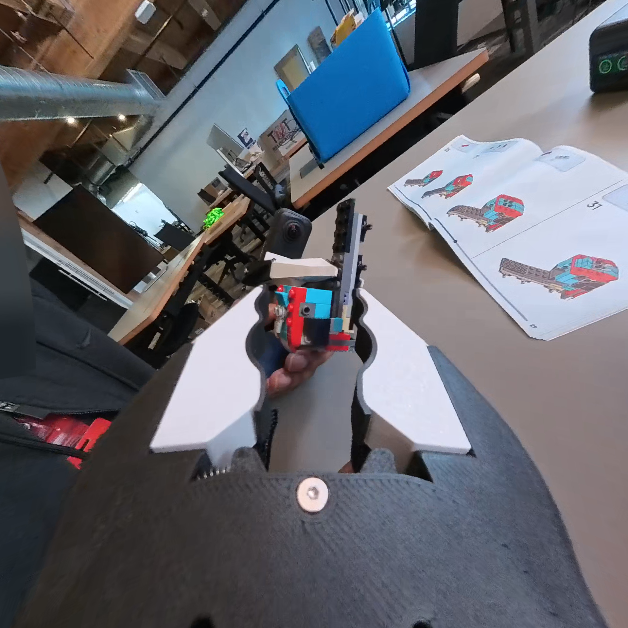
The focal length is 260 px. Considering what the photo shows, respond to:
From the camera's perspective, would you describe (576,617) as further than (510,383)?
No

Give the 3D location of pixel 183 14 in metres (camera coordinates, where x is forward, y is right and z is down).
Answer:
(4.552, -2.263, -5.168)

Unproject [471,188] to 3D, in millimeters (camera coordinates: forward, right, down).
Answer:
(300, 179, -142)

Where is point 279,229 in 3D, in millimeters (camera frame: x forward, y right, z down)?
(293, -38, -94)

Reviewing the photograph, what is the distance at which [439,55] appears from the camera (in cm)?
106.9

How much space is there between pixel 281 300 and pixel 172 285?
161.9cm

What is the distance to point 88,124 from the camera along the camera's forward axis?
4.68 metres

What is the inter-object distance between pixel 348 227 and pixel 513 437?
5.13 inches

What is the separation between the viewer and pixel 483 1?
2.77m

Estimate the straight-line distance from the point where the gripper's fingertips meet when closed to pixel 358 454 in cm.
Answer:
13.0

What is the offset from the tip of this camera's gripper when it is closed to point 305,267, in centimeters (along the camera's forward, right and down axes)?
(2.4, -0.5, -1.6)

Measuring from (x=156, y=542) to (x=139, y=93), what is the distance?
6.27 metres

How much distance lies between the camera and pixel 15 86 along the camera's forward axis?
96.04 inches

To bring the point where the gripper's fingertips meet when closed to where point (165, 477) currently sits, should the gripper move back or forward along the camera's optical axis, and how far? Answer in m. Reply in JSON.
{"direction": "back", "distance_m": 0.097}

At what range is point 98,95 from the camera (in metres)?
3.44

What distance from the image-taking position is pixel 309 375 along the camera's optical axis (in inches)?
9.15

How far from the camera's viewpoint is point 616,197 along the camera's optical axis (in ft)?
0.66

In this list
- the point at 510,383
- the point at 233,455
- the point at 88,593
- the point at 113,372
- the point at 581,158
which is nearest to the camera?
the point at 88,593

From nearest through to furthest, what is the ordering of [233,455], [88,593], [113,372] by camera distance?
[88,593]
[233,455]
[113,372]

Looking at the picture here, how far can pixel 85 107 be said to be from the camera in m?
3.36

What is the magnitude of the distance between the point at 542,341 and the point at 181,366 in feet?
0.70

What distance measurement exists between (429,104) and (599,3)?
2.17m

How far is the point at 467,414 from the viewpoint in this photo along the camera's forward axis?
7.1cm

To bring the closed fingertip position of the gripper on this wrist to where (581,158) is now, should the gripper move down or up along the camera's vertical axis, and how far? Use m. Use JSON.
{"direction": "up", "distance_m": 0.120}

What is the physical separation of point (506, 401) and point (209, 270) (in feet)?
15.61

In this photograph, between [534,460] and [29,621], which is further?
[534,460]

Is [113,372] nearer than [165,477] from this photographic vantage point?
No
